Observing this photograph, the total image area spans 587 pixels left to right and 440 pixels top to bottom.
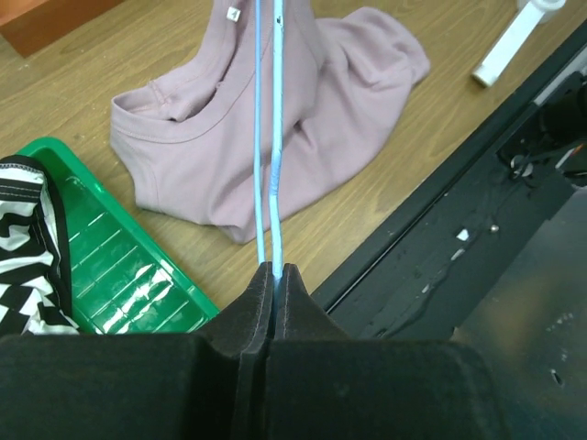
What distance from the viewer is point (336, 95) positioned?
1.406ft

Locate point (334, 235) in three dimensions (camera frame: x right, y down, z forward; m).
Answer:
(0.045, 0.013, 0.424)

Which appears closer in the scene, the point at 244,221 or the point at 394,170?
the point at 244,221

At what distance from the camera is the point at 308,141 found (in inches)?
15.64

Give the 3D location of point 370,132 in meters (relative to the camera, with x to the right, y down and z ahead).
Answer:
(0.090, -0.112, 0.437)

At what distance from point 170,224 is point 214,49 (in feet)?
0.672

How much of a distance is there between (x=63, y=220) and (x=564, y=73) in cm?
69.8

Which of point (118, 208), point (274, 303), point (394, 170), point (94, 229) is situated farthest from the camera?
point (394, 170)

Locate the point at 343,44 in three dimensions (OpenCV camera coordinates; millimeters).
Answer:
(60, -228, 453)

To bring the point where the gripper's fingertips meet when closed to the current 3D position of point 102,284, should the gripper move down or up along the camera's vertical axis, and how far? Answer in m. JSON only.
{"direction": "down", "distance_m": 0.044}

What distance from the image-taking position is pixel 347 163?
16.88 inches

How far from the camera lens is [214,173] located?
381mm

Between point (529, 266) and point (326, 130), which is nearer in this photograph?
point (326, 130)

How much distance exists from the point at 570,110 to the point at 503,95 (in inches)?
3.32

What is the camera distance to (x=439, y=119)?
0.475m

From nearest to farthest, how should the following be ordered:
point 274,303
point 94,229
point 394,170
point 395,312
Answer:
point 274,303 → point 94,229 → point 395,312 → point 394,170

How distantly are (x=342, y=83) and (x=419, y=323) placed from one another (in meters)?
0.297

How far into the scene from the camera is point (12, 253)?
335mm

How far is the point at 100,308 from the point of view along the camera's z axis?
0.367 m

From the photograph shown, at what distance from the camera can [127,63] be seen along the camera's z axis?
0.417 m

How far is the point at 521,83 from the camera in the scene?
509mm

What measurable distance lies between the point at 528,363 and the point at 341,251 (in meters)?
0.271

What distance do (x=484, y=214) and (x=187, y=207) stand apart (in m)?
0.368

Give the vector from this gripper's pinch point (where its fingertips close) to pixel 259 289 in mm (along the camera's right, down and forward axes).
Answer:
(-5, 1, -40)

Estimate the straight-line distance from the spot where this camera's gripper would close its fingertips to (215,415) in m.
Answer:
0.102

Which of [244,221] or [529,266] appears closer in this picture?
[244,221]

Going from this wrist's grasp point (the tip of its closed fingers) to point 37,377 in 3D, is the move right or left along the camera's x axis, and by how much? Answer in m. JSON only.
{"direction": "left", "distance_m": 0.016}
